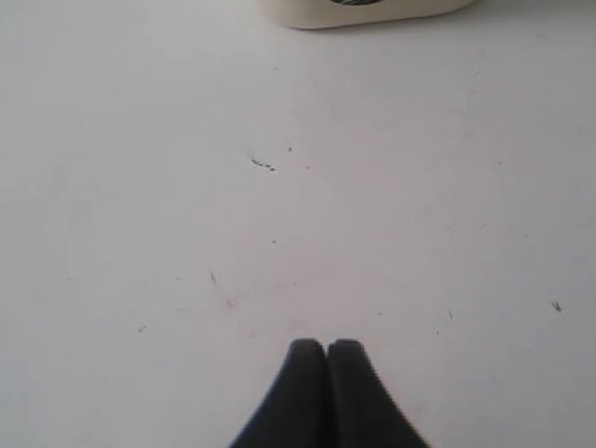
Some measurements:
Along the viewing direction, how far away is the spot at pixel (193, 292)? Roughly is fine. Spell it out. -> two hundred fifty-nine millimetres
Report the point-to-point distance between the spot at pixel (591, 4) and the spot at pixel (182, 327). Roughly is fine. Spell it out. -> two hundred ninety-four millimetres
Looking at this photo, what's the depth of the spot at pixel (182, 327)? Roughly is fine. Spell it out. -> two hundred forty-nine millimetres
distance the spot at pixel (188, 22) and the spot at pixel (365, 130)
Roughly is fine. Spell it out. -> one hundred forty-six millimetres
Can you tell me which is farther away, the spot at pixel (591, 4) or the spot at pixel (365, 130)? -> the spot at pixel (591, 4)
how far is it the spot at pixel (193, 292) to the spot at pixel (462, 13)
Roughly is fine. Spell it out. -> two hundred thirty millimetres
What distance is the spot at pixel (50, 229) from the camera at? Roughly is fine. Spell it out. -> two hundred ninety millimetres
